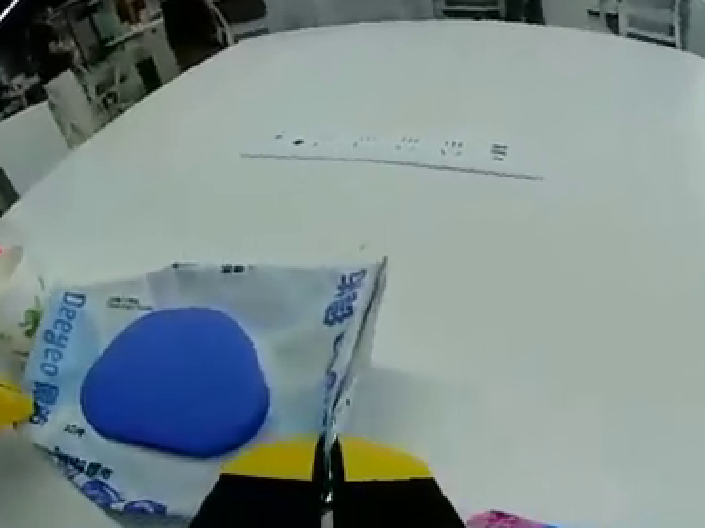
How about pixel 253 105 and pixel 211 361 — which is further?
pixel 253 105

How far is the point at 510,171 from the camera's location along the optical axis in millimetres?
304

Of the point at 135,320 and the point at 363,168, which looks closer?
the point at 135,320

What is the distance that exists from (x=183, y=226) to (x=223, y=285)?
0.165 m

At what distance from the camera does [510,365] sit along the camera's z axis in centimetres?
18.9

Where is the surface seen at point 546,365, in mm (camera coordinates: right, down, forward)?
(100, 52, 184)

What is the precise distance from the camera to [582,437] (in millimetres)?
153

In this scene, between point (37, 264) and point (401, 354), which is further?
point (37, 264)

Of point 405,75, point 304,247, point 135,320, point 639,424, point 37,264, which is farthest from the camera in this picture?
point 405,75

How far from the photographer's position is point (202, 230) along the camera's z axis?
318 mm

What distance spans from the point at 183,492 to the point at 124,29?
520.0cm

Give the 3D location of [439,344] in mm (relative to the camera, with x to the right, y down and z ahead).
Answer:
(46, 43, 206)

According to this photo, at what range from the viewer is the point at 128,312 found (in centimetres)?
20.2

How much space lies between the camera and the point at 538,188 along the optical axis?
283mm

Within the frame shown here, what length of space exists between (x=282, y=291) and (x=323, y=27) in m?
0.888

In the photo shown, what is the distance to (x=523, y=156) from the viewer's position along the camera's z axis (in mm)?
316

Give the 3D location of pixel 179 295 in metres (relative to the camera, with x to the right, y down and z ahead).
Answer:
(-0.092, 0.017, 0.200)

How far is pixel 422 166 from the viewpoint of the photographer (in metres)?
0.328

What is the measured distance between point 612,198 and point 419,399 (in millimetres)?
220

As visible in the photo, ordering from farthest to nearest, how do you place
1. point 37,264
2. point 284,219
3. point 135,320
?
point 37,264 → point 284,219 → point 135,320

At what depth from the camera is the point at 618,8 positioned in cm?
178.4

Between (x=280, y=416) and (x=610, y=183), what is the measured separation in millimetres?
300

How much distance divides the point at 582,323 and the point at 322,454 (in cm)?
16.7
